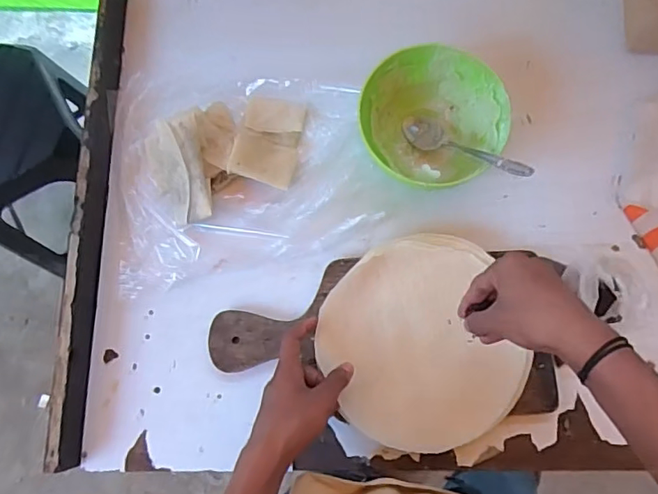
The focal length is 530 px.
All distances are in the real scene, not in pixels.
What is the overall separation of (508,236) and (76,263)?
45.7cm

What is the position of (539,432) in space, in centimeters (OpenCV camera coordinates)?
(21.2, 18.7, 53.8)

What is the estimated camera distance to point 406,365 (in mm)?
550

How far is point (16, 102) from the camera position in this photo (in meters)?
0.953

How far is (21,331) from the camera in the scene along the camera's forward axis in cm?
136.9

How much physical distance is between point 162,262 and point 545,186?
42.8 centimetres

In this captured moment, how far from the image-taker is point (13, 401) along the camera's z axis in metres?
1.357

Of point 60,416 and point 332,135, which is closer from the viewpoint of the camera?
point 60,416

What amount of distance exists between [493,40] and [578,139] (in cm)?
15.6

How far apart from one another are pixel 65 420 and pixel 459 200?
46.5cm

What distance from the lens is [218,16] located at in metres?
0.648

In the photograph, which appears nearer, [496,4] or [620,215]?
[620,215]

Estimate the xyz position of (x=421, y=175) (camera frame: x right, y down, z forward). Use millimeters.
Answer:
(92, -71, 530)

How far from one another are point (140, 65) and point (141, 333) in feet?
1.019

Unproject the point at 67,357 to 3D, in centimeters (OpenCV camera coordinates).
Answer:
(-26.2, 11.1, 53.5)

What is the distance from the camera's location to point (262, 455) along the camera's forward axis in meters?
0.417

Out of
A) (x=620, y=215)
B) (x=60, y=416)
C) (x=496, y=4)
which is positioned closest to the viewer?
(x=60, y=416)

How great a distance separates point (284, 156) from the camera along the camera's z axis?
23.39 inches

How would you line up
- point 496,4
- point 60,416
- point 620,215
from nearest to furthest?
point 60,416 < point 620,215 < point 496,4

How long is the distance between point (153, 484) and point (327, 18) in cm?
109.6

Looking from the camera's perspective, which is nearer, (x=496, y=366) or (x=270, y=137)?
(x=496, y=366)

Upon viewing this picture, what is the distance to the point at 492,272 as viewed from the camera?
44.5 cm

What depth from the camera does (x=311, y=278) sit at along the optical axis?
1.880 feet
